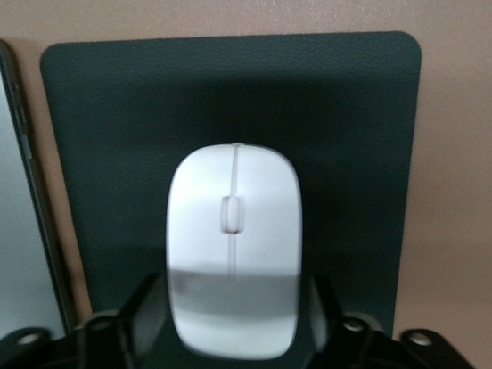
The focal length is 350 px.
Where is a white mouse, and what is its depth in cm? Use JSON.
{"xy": [234, 199], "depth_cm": 14.7}
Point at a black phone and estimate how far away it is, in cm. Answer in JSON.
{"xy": [20, 289], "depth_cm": 17.5}
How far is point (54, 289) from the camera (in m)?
0.17
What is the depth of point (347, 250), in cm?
17.0
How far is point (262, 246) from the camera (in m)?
0.15
